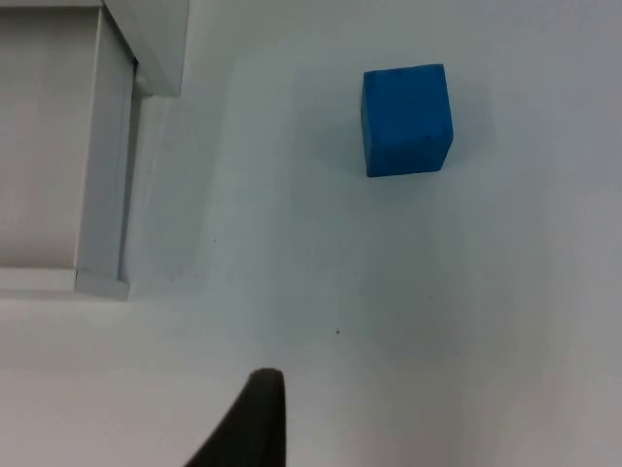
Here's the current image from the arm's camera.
[request] From where this photo was taken, how far away is pixel (619, 298)?
[reply] Roughly 36.3 cm
[request] closer to camera: pixel (483, 31) or pixel (30, 284)?
[reply] Pixel (30, 284)
[request] Identify whichever of pixel (225, 442) and pixel (581, 175) lies farther from the camera.
[reply] Pixel (581, 175)
[request] Need depth of pixel (543, 205) from the camera.
[reply] Roughly 38.4 cm
[request] If I drew a straight line from pixel (30, 284) to pixel (619, 298), how long would it be?
[reply] Roughly 33.6 cm
[request] Using depth, how far is pixel (535, 417) from pixel (225, 442)?
[reply] Roughly 30.2 cm
[request] Length of the straight line joining pixel (581, 175) and pixel (483, 31)?
[reply] Roughly 12.6 cm
